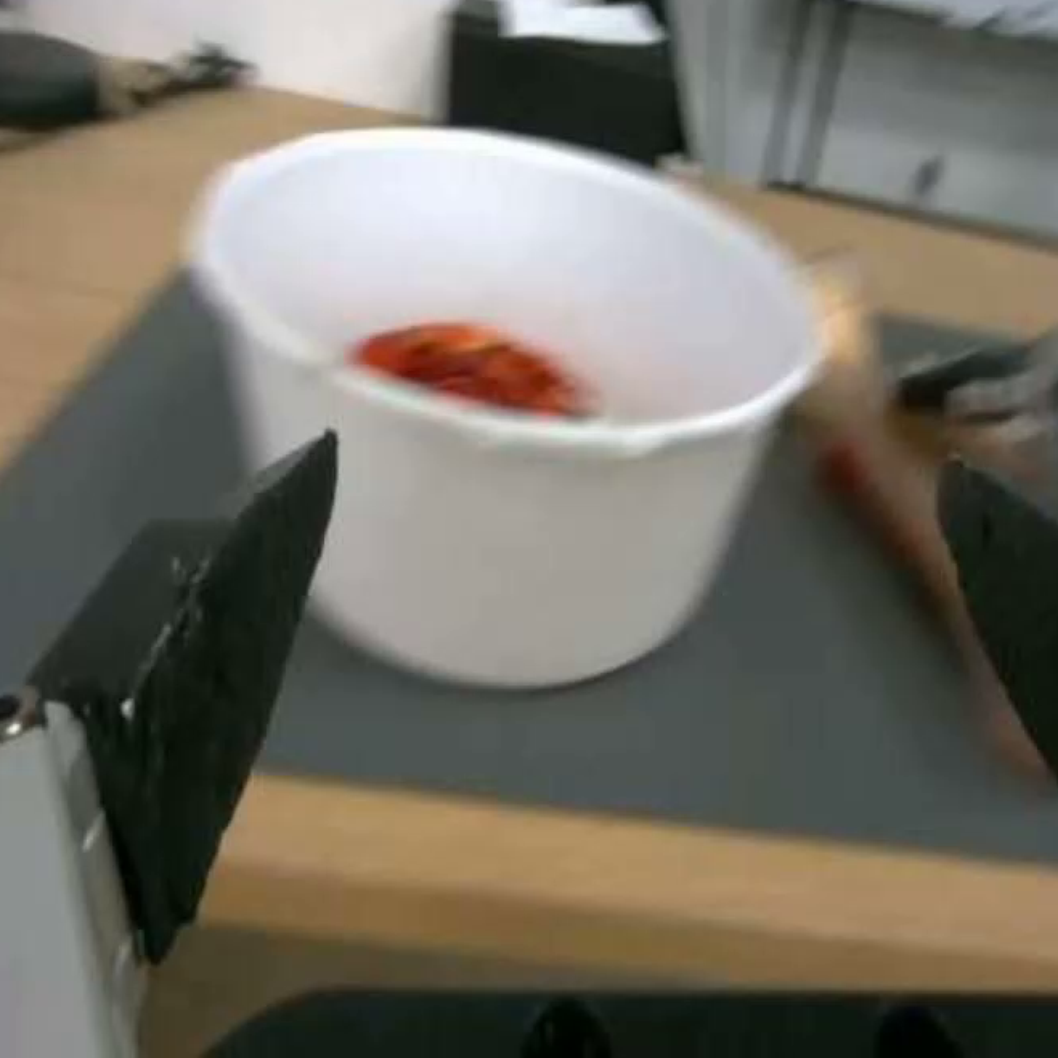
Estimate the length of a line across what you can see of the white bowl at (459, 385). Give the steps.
Actual size ≈ 21.5 cm
Edge pixels: (340, 627), (574, 152)
Size in the image = √((574 − 340)² + (627 − 152)²) = 530 px
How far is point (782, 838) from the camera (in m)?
0.248
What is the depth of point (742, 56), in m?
2.885
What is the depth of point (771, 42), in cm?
285.9
